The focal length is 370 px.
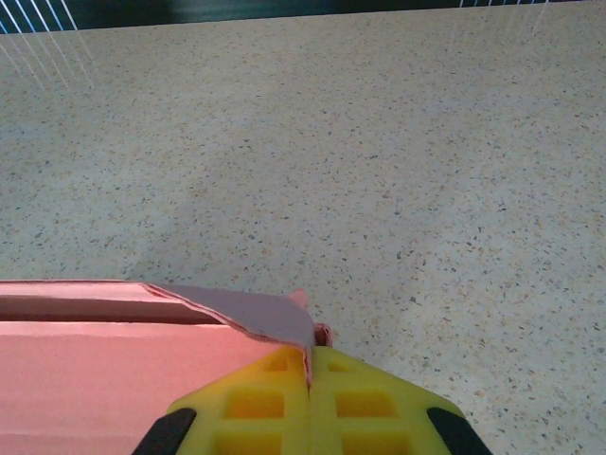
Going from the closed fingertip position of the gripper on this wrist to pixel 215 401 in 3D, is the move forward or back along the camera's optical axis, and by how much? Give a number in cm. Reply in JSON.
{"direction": "back", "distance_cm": 2.6}

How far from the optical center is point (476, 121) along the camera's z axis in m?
0.324

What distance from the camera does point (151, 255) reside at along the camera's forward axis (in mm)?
247

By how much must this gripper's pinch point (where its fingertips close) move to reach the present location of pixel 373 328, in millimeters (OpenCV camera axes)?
(38, 20, 116)

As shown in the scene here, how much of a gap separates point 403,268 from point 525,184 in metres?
0.126

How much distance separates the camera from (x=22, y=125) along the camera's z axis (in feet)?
1.148

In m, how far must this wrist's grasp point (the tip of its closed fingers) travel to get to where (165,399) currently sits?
0.064

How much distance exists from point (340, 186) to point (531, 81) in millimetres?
241

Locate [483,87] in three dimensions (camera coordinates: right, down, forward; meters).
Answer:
(0.174, -0.139, 0.357)

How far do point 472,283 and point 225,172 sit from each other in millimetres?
196

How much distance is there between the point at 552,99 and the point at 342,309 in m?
0.295

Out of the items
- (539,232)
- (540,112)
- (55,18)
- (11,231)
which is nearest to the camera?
(539,232)

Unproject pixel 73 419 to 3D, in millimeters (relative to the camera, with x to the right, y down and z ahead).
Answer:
(-81, 66, 128)

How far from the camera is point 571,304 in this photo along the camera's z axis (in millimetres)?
213

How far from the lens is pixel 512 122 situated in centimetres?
32.1

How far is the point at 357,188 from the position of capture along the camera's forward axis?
279 mm

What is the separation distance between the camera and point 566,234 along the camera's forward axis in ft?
0.800

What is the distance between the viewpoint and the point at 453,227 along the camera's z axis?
252mm

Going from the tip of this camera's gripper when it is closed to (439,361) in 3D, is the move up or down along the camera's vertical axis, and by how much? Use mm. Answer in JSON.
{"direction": "down", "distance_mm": 35}

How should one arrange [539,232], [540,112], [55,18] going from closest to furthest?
1. [539,232]
2. [540,112]
3. [55,18]

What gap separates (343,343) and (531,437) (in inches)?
3.84

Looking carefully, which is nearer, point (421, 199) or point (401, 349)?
point (401, 349)

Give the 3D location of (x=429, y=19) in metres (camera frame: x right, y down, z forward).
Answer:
(0.155, -0.263, 0.456)

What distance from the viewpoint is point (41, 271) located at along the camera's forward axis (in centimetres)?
24.3

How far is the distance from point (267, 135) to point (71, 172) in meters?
0.166

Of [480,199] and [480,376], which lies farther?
[480,199]
